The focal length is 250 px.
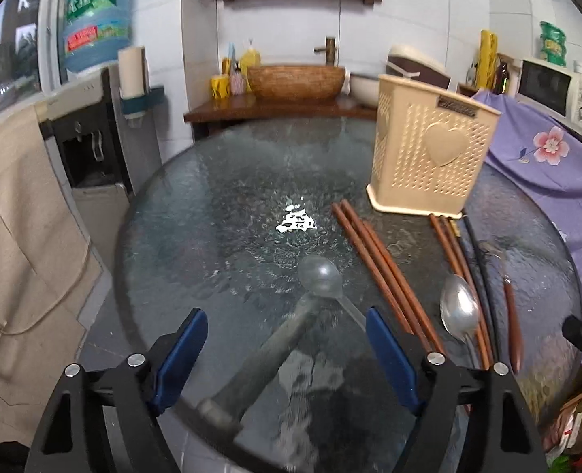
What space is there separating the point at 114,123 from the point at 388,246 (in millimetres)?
823

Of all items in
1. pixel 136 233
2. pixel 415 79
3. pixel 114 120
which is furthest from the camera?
pixel 415 79

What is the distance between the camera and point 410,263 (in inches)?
8.81

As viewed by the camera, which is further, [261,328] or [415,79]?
[415,79]

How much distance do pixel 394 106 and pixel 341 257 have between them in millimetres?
159

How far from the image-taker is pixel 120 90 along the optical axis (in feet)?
1.773

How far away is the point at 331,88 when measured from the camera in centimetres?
77.6

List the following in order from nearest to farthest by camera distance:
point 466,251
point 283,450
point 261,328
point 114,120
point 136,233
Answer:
point 283,450, point 261,328, point 466,251, point 136,233, point 114,120

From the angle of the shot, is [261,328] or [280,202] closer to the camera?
[261,328]

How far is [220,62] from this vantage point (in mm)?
986

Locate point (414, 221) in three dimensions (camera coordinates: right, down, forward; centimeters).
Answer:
(15.0, -1.8, 27.5)

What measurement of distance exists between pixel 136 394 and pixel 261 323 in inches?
5.11

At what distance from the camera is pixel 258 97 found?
2.793 ft

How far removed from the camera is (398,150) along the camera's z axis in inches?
9.19

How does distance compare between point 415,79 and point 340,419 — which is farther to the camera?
point 415,79

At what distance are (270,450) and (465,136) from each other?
32.7 cm

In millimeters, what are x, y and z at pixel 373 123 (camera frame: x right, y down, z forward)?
(234, -320, 627)

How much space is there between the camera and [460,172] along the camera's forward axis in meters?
0.239

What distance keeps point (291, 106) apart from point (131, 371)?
33.22 inches

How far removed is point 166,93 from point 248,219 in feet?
2.717

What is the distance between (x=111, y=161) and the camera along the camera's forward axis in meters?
0.648

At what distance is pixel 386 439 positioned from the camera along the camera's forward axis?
0.108 m

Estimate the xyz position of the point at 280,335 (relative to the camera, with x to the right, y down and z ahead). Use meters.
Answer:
(-0.007, 0.071, 0.170)
